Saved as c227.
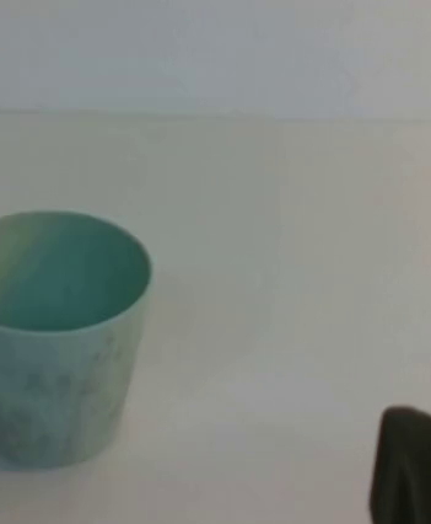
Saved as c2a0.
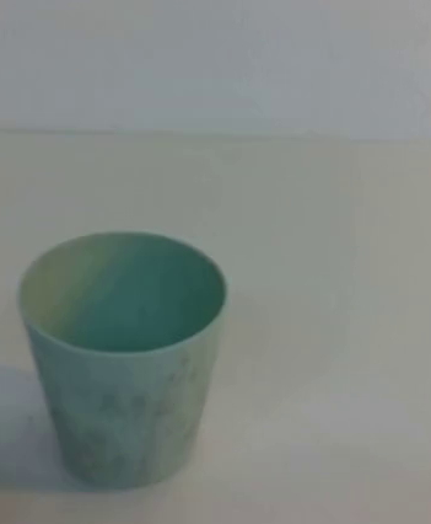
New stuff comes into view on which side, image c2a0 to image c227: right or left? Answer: right
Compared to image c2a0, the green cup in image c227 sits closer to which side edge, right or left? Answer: left
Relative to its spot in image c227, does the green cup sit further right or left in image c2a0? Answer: right
